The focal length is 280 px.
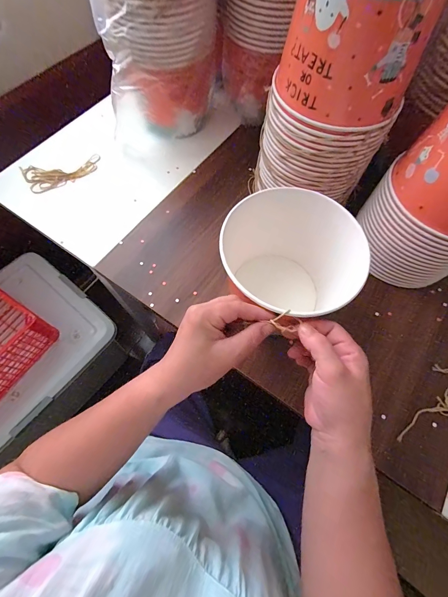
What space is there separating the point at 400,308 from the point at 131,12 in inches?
22.25

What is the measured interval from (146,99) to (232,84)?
17.7 cm

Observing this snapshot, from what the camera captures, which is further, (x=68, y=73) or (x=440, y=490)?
(x=68, y=73)

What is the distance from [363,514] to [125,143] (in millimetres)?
651

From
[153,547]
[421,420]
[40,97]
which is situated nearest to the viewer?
[153,547]

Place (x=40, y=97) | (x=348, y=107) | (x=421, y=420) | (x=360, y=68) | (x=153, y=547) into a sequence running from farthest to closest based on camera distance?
(x=40, y=97) → (x=421, y=420) → (x=348, y=107) → (x=360, y=68) → (x=153, y=547)

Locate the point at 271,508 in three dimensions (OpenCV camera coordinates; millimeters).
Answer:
(75, 333, 441)

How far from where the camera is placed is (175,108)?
0.483 meters

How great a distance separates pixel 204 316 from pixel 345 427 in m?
0.153

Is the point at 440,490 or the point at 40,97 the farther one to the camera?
the point at 40,97

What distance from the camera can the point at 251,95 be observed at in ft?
1.703

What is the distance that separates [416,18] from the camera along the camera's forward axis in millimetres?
250

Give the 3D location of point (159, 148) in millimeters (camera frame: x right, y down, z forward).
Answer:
(-123, -287, 532)

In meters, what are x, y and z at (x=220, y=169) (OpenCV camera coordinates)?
(-0.008, -0.251, 0.538)

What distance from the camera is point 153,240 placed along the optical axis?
1.527 ft

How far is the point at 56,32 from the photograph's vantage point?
2.595 feet

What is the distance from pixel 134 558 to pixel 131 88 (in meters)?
0.596

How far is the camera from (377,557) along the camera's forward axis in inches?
9.48

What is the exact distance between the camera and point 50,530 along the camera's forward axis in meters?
0.234

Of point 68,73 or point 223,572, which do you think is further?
point 68,73

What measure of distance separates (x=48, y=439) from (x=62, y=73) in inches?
35.39

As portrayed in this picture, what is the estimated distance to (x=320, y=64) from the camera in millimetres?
290

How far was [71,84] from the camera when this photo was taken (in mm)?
755
